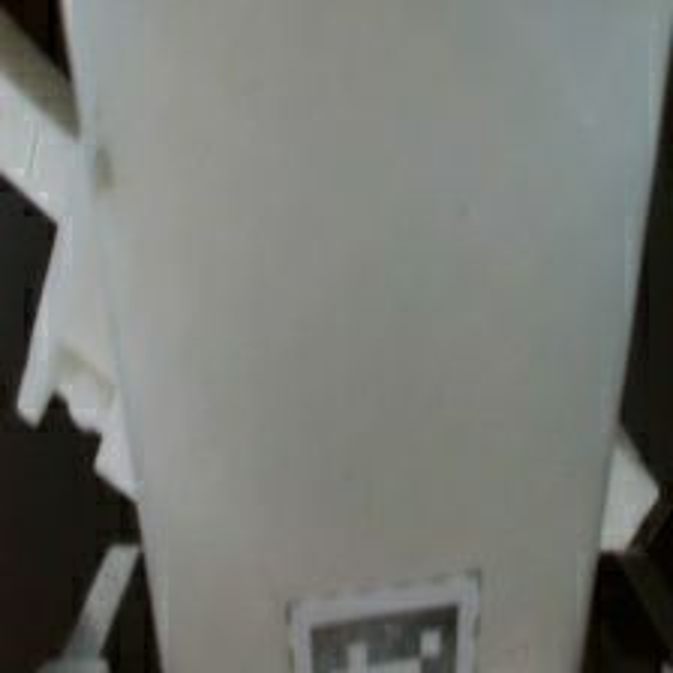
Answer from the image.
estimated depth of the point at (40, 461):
25 cm
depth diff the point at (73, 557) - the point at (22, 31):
7 cm
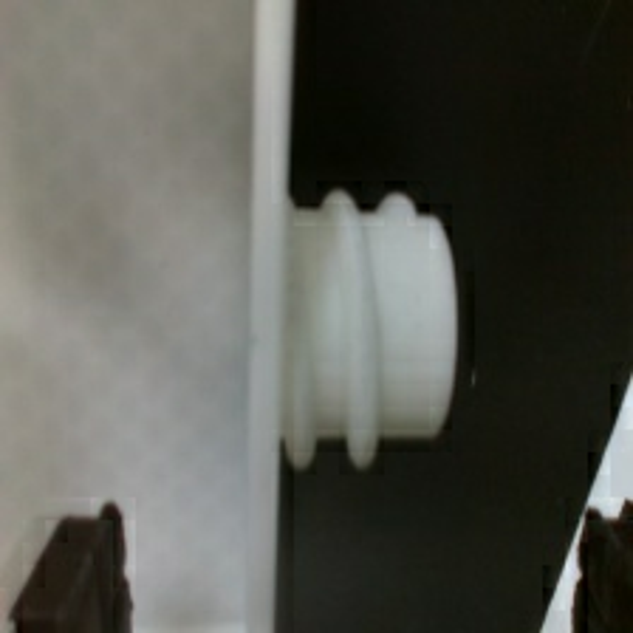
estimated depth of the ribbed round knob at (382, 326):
7 cm
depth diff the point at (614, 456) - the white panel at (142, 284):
3 cm
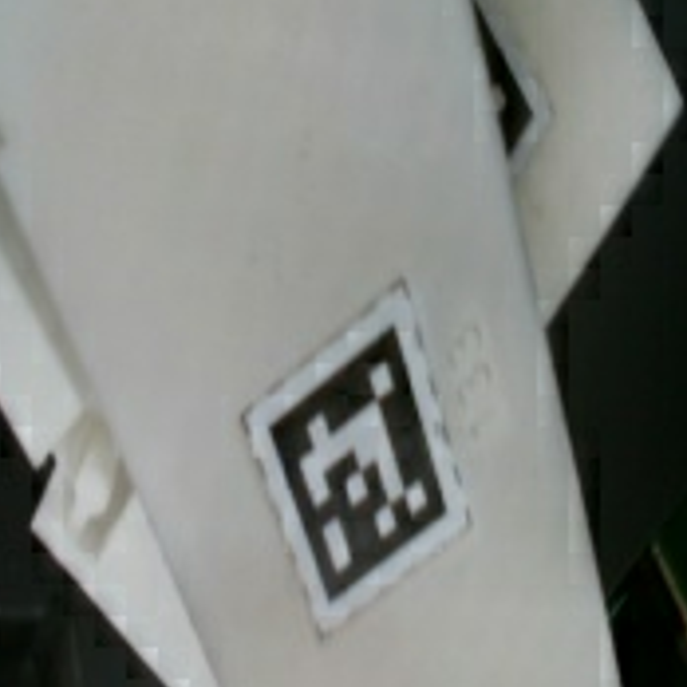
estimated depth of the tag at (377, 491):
9 cm
